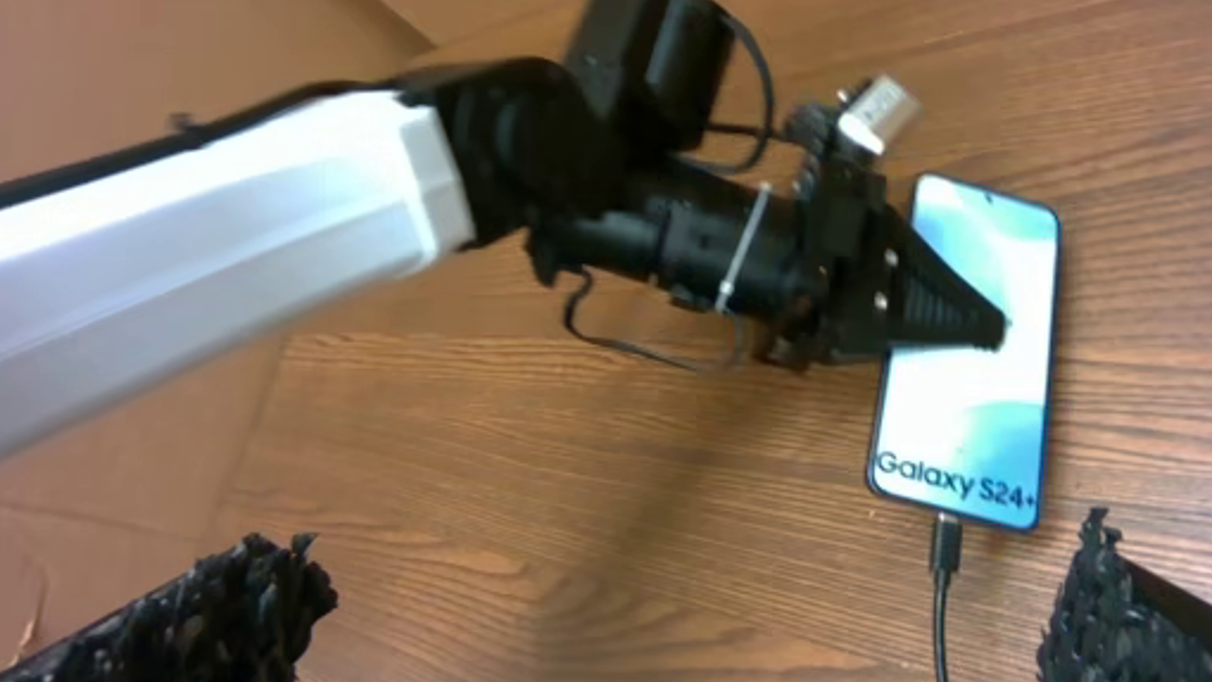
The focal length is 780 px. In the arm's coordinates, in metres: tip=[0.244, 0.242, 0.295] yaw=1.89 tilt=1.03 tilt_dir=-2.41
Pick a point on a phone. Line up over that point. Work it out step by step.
Phone: pixel (963, 409)
Where the gripper would land: (1095, 670)
Gap right in the image ≈ -0.027 m
Gap up in the image ≈ 0.107 m
Image right, in the arm's axes = (cos(yaw), sin(yaw)) = (cos(1.89), sin(1.89)) = (-0.314, 0.949)
Image up, in the arm's axes = (-sin(yaw), cos(yaw)) = (-0.949, -0.314)
Move = gap right · image right + gap up · image up = -0.027 · (-0.314, 0.949) + 0.107 · (-0.949, -0.314) = (-0.093, -0.059) m
Goal = tip + move = (0.244, 0.242) + (-0.093, -0.059) = (0.151, 0.183) m
Distance to move = √((-0.093)² + (-0.059)²) = 0.110 m
Lined up already (within 0.02 m)? 0.110 ≥ 0.02, so no
